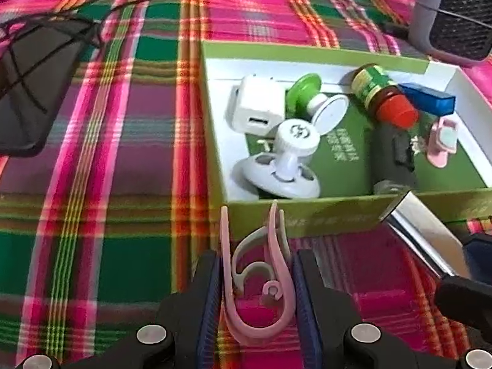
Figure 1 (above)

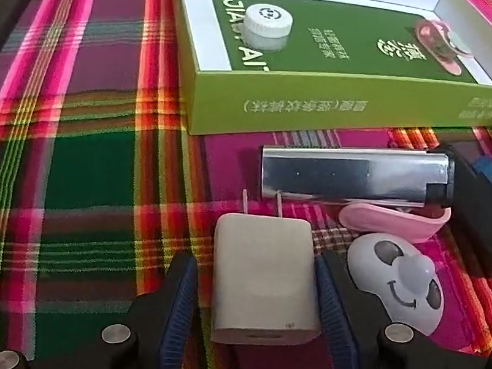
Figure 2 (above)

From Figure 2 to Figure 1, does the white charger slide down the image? no
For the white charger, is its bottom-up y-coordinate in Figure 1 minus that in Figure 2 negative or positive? positive
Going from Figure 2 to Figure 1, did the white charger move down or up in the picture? up
